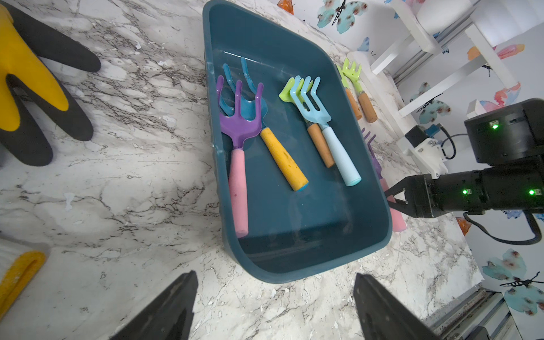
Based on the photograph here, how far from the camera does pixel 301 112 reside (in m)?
0.344

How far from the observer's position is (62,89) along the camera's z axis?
176 millimetres

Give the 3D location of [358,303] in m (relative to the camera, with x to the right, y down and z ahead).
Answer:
(0.038, 0.056, 0.087)

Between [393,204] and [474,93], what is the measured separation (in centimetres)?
57.3

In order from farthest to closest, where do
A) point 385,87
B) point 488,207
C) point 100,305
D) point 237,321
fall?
1. point 385,87
2. point 488,207
3. point 237,321
4. point 100,305

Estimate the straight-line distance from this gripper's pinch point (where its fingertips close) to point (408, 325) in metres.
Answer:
0.055

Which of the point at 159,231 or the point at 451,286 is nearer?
the point at 159,231

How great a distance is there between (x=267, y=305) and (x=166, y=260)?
120mm

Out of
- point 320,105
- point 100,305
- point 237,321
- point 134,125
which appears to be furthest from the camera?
point 320,105

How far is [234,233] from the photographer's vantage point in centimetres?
15.7

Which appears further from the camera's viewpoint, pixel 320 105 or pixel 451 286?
pixel 451 286

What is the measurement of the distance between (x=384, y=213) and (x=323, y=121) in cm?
17.5

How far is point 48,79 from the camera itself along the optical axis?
172 mm

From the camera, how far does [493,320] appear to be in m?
0.434

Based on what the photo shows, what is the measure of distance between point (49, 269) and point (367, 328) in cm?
22.6

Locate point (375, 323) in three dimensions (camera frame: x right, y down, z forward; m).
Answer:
(0.040, 0.055, 0.075)

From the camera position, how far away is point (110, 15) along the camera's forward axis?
9.99 inches

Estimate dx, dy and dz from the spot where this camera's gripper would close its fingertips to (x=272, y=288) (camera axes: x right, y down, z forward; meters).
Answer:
(-0.003, 0.078, 0.133)

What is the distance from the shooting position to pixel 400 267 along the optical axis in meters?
0.356

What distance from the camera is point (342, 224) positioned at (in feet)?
1.033

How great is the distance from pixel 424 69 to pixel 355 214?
0.744 m

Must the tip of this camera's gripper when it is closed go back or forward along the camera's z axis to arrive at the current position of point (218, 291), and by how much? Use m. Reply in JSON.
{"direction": "forward", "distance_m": 0.104}

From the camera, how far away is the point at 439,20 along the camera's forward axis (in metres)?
0.486

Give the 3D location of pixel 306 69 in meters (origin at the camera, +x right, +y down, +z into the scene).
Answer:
(0.064, -0.196, 0.384)

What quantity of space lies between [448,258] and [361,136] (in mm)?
393

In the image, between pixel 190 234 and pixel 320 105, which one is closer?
pixel 190 234

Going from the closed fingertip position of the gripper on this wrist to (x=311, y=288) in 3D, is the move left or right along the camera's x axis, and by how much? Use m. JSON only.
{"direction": "right", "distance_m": 0.049}
